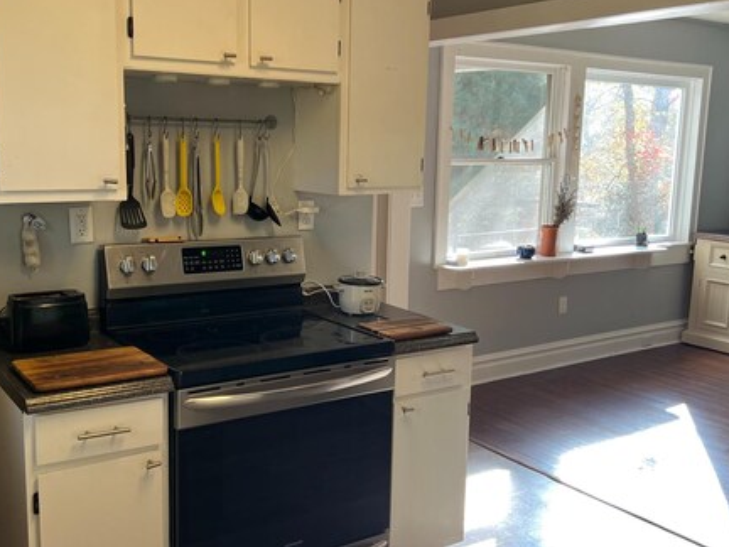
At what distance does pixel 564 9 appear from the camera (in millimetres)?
3363

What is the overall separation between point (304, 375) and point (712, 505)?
2.06 m

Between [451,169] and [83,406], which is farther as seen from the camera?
[451,169]

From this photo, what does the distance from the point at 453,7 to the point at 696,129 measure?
286 centimetres

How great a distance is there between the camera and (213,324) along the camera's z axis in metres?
2.60

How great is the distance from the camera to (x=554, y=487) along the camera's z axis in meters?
3.53

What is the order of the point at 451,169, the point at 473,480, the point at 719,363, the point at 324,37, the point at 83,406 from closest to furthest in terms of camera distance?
the point at 83,406, the point at 324,37, the point at 473,480, the point at 451,169, the point at 719,363

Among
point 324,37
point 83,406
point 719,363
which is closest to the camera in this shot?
point 83,406

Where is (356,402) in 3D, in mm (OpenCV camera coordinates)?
(-23, 381, 2416)

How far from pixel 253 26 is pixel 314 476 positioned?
1335 millimetres

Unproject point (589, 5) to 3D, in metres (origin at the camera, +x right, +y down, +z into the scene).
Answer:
(0.88, -1.05, 3.26)

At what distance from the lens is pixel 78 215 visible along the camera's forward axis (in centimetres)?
246

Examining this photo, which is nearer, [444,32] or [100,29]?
[100,29]

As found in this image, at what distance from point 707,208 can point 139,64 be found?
5.15 meters

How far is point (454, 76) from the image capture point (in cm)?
464

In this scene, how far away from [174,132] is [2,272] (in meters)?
0.68

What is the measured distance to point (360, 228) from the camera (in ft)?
10.2

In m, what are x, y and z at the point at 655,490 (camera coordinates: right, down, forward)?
(1.24, 0.92, 3.53)

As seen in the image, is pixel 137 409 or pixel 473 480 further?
pixel 473 480

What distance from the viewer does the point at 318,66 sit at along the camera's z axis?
8.42ft

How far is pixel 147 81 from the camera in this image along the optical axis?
2525 mm

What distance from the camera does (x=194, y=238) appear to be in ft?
8.82

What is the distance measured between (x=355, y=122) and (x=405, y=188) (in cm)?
31
